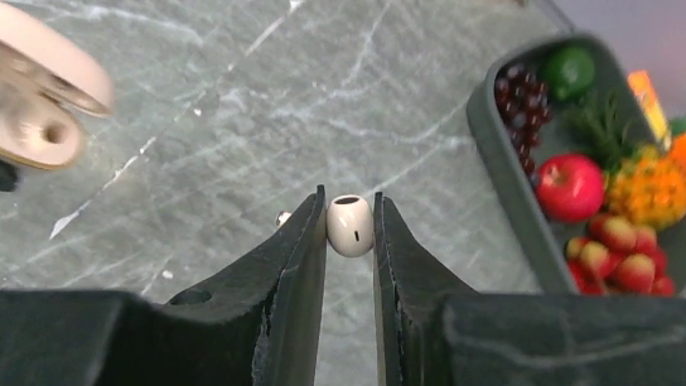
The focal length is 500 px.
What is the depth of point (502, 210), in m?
0.581
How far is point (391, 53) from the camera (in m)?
0.564
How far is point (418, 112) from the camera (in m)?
0.561
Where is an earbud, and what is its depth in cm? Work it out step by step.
Position in the image: (349, 218)
Opposite edges: (349, 194), (349, 256)
Size in pixels = 256 - 194 = 62 px
Real size ≈ 1.8 cm
Depth = focal length * real size / size in pixels = 500 * 1.8 / 62 = 14.5 cm
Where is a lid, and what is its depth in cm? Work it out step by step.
Position in the image: (35, 59)
Opposite edges: (13, 85), (50, 29)
Size in pixels = sqrt((50 - 13)^2 + (85 - 29)^2) = 67 px
Real size ≈ 2.1 cm
Depth = focal length * real size / size in pixels = 500 * 2.1 / 67 = 15.7 cm
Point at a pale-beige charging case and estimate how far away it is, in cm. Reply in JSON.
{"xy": [22, 124], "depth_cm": 15.3}
